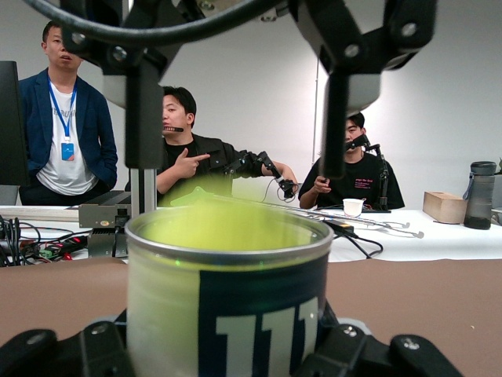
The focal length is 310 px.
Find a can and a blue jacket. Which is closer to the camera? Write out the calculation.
Can: pixel (220, 310), depth: about 9.1 cm
Blue jacket: pixel (95, 131), depth: about 161.7 cm
Compare the depths: 9.1 < 161.7
Closer to the camera: can
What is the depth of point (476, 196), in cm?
108.0
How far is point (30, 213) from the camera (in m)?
1.021
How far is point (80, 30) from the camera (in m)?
0.108
